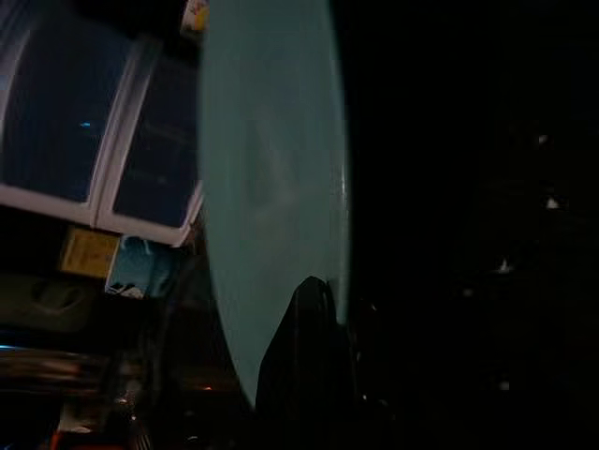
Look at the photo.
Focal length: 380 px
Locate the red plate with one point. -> I can't tell, because I don't see any red plate.
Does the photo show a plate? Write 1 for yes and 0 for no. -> 1
